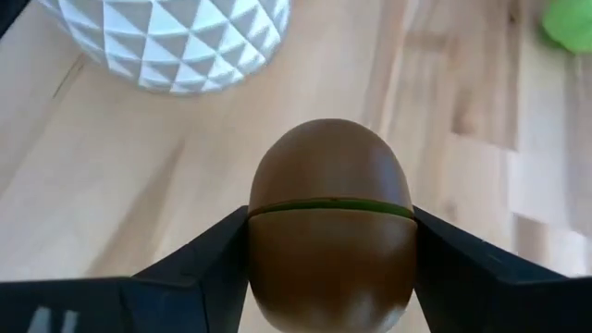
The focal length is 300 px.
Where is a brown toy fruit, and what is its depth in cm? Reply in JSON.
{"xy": [334, 227], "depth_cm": 7.6}
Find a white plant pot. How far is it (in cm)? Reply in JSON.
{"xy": [183, 46], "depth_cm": 13.3}
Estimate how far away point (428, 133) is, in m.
0.19
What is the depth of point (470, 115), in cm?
19.3
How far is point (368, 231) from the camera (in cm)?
7.6
